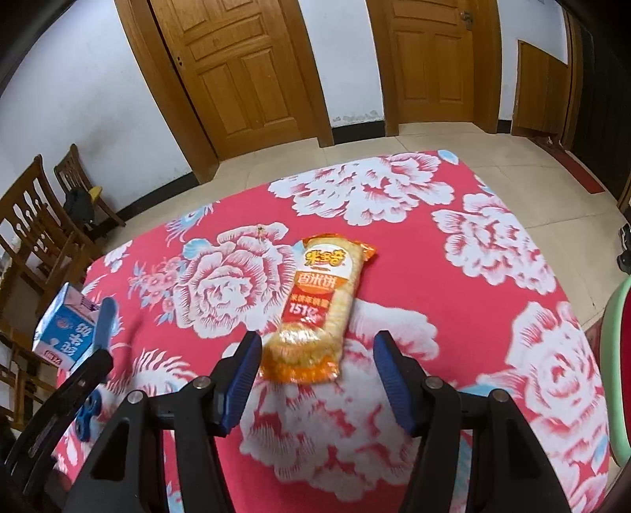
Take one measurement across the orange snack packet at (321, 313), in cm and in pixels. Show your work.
True size ≈ 3.6 cm
Endpoints: (285, 303), (348, 321)
Size in pixels = sqrt((348 - 285)^2 + (321 - 303)^2) = 66 px
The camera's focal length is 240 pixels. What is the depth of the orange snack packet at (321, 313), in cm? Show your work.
Distance = focal length * true size / size in pixels = 240 * 3.6 / 66 = 13.1 cm
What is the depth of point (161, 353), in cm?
15.8
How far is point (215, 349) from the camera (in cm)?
15.1
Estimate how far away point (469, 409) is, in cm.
6.3
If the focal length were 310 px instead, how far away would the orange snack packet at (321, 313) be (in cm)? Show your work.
Distance = focal length * true size / size in pixels = 310 * 3.6 / 66 = 16.9 cm
